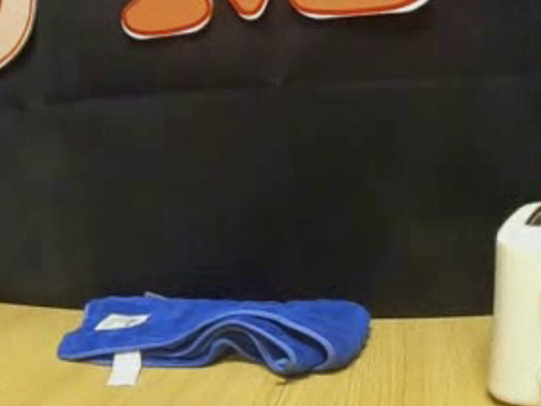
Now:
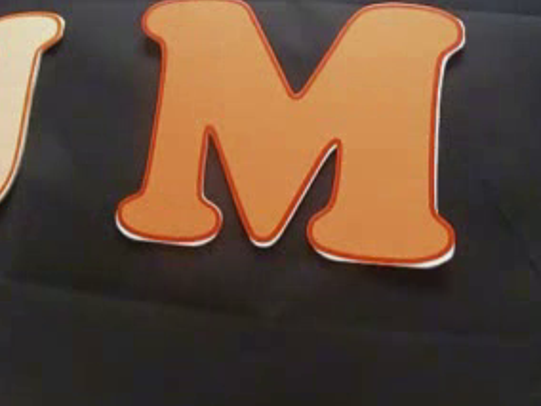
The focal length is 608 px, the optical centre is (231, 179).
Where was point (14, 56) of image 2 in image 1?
out of view
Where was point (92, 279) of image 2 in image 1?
[116, 86]
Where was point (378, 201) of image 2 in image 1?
out of view
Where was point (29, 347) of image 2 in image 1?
[77, 165]
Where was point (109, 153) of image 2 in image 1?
out of view
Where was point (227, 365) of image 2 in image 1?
[248, 143]
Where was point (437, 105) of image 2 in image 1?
out of view
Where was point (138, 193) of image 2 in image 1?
out of view
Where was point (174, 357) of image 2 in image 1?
[200, 145]
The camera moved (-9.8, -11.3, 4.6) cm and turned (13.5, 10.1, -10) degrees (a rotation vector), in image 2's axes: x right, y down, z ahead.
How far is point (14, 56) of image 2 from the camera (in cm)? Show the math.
In image 1: out of view, so can't triangulate
Depth by eye ≈ 69.3 cm
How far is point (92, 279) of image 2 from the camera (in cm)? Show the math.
In image 1: (116, 86)
Lens distortion: too large to triangulate
Depth by eye ≈ 63.7 cm
